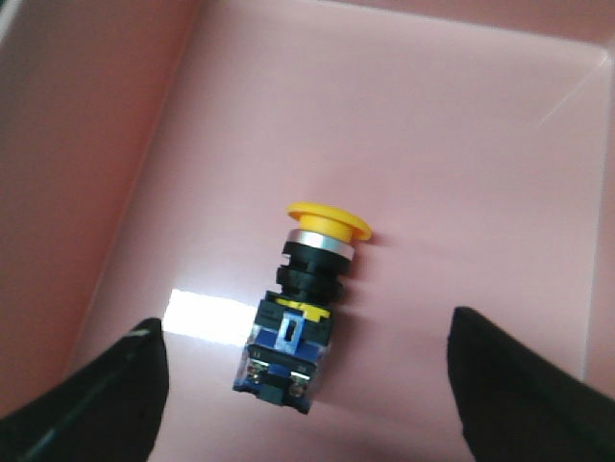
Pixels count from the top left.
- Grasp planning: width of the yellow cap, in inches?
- 0.5 inches
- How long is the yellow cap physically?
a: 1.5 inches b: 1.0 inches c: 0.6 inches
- a
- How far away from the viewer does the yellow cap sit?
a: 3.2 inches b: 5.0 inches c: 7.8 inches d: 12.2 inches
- c
